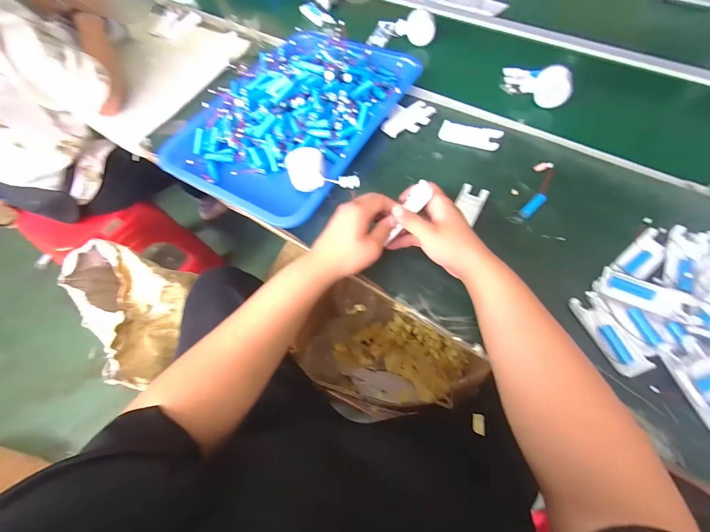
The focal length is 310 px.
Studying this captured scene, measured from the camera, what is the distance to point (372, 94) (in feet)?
2.015

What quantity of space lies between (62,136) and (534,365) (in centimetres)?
97.9

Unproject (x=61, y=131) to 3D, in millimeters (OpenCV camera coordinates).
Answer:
(-636, -290, 676)

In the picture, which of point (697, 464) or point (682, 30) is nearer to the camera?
point (697, 464)

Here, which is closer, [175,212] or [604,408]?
[604,408]

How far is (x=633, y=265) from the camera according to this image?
0.438 metres

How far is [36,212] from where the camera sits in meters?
0.783

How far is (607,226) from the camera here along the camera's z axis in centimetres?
47.7

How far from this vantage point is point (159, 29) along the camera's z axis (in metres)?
0.817

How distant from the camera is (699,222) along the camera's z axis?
44.4 cm

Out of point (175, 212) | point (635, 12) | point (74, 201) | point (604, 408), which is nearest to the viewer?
point (604, 408)

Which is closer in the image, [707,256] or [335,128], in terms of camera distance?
[707,256]

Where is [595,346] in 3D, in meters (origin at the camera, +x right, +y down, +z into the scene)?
(0.307, 0.102, 0.399)

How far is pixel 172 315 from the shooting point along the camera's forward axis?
72.1 centimetres

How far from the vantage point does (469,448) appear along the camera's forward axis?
51.7cm

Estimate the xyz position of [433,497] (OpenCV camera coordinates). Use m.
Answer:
(0.126, 0.373, 0.503)

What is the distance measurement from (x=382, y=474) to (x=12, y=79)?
37.29 inches

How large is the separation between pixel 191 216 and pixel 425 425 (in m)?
1.275

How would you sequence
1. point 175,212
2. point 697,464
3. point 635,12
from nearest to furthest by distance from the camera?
point 697,464 < point 635,12 < point 175,212

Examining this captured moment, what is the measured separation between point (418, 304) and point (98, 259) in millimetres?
803

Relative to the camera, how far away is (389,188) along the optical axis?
0.547 metres

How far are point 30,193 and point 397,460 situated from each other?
0.999m

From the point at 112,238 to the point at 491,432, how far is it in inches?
40.83
